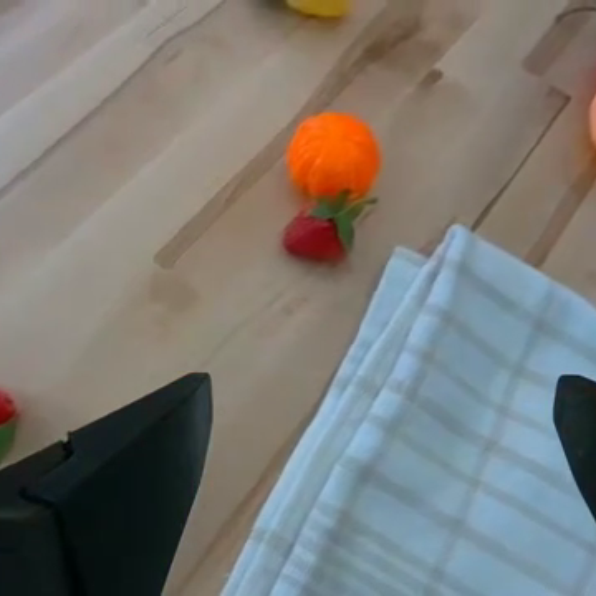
For the orange toy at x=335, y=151 and the cloth at x=426, y=504, the object farther from the fingertips of the gripper is the orange toy.
To reach the red strawberry at x=320, y=230, the cloth at x=426, y=504 would have to move horizontally in the image, toward the left.
Toward the red strawberry at x=320, y=230, the cloth at x=426, y=504 must move in the image in this vertical direction: up.
